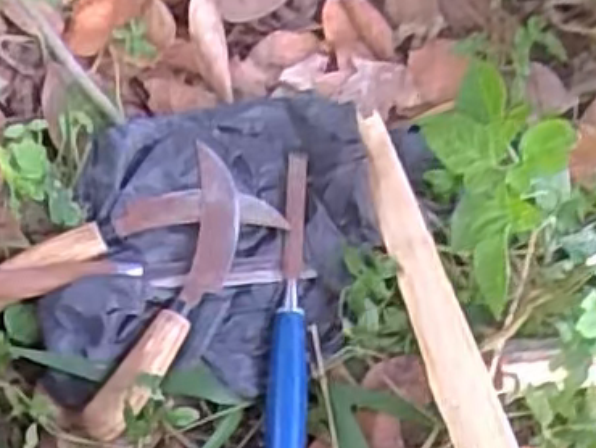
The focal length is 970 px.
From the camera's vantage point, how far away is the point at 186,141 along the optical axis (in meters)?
0.656

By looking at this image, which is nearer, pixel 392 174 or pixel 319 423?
pixel 319 423

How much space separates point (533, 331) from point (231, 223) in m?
0.206

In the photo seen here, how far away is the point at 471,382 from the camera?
0.559 meters

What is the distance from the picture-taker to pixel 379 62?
726 mm

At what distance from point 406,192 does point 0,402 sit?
286mm

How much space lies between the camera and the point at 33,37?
28.04 inches

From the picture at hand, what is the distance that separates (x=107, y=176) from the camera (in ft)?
2.073

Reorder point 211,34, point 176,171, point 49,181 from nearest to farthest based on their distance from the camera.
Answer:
point 49,181, point 176,171, point 211,34

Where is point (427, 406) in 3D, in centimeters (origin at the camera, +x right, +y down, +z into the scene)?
(8.1, 11.4, 60.0)

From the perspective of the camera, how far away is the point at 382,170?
0.666 meters

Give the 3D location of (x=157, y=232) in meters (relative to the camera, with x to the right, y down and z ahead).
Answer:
(-0.091, 0.006, 0.633)

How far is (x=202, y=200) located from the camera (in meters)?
0.647

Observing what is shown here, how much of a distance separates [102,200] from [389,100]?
21.8cm

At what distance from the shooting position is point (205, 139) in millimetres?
663

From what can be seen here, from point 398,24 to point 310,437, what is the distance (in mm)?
338

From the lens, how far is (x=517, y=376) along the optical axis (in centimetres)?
58.4

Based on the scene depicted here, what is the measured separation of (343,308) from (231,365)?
0.259 feet

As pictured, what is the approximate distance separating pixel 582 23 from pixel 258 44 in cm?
24.6

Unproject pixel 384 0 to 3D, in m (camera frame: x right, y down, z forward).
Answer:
(0.067, -0.172, 0.781)

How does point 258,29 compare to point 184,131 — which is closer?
point 184,131

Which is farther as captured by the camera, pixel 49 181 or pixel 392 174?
pixel 392 174

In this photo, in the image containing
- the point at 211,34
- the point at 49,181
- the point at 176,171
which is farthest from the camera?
the point at 211,34
